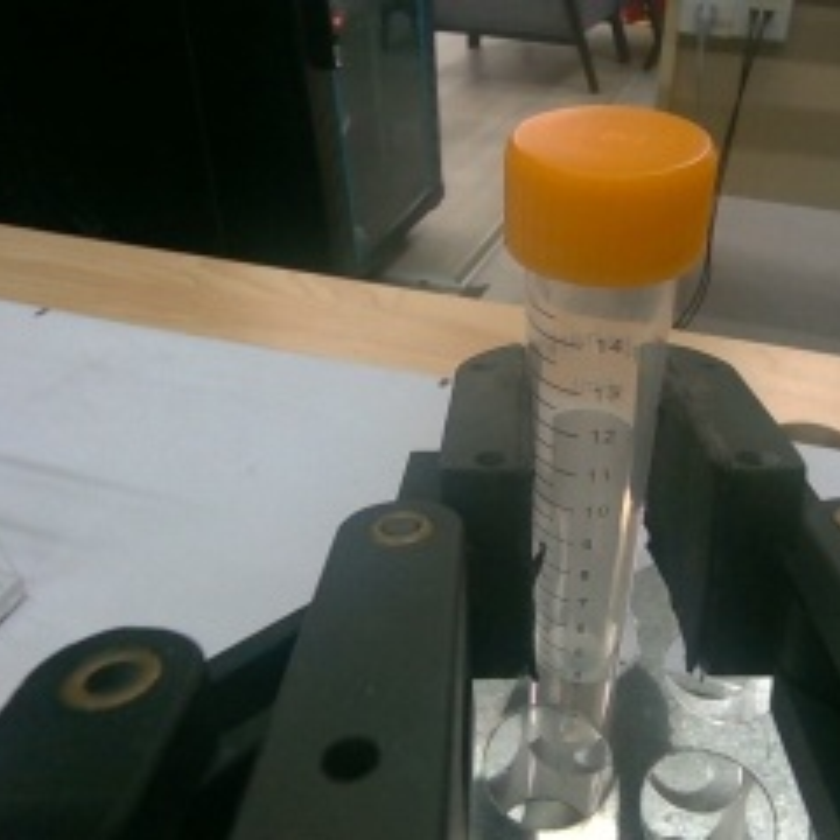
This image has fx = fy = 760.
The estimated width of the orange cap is 0.7 inches.
